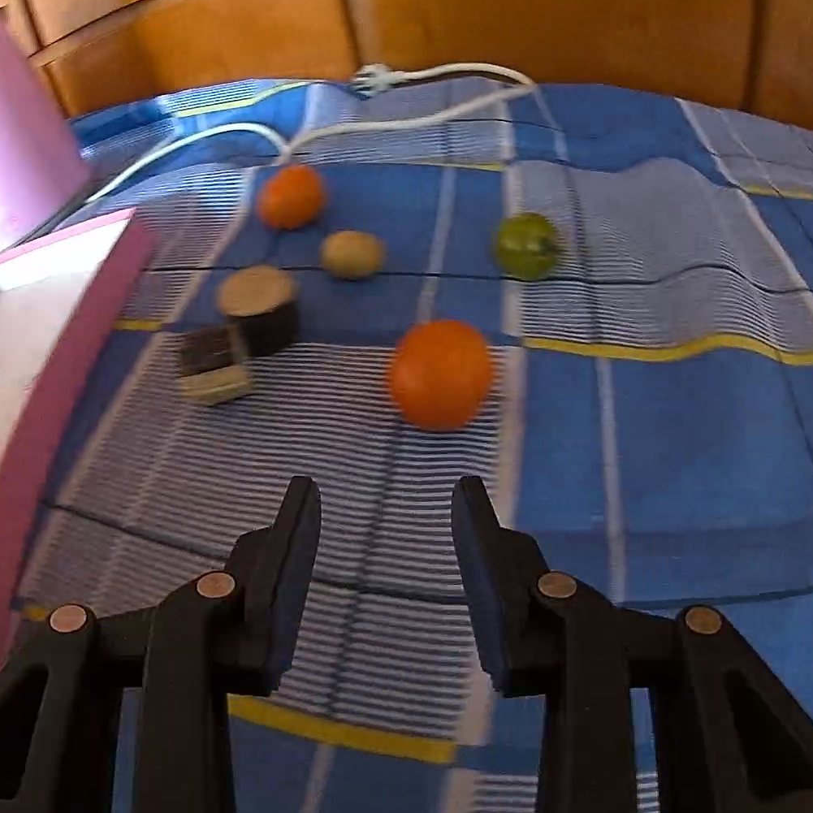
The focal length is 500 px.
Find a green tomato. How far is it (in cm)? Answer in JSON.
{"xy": [528, 245], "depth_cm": 21.7}
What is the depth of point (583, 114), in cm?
33.2
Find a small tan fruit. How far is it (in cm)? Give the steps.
Location: (352, 257)
Edge pixels: (320, 255), (383, 255)
Span in pixels = 383 − 320 = 63 px
Physical span ≈ 3.2 cm
Distance from the camera = focal length × physical span / span in pixels = 500 × 3.2 / 63 = 25.4 cm
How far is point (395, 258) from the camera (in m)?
0.26
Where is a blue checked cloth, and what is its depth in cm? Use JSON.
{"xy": [767, 396], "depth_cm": 16.2}
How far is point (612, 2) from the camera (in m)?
0.33
